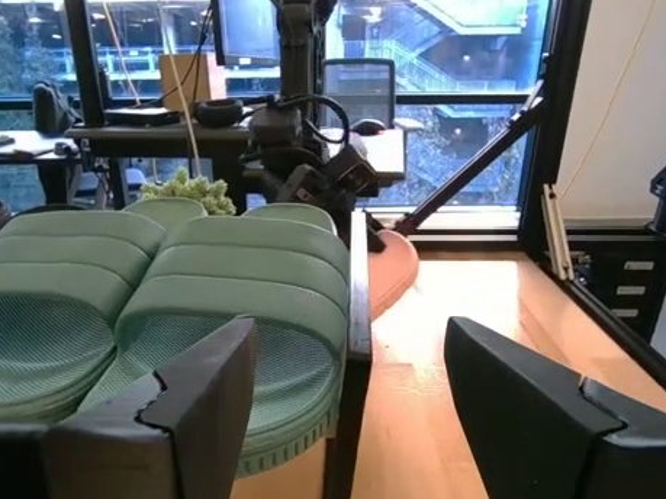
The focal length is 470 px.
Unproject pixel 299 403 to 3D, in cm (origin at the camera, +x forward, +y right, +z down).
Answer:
(18.5, -1.3, 6.2)

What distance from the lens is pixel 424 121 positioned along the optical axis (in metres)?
3.10

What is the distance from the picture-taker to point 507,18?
113.85 inches

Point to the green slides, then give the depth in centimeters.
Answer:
[135,325], 20.1 centimeters

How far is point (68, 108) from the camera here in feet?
8.80

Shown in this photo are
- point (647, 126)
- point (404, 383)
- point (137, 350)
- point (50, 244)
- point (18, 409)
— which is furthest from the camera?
point (647, 126)

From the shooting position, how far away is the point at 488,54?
2966 mm

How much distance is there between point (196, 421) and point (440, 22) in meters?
3.20

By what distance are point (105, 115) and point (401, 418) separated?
1068 millimetres

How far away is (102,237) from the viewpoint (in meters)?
0.24

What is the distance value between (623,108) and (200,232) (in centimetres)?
333.7

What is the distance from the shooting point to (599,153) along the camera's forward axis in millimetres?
3002

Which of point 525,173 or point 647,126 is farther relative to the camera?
point 647,126

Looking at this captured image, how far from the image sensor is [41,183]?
2.59m

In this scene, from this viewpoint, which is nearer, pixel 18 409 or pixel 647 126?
pixel 18 409

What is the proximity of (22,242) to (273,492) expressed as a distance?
242 millimetres

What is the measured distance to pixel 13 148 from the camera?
1982mm

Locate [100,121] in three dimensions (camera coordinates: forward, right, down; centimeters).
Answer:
(114.0, -57.7, -31.8)
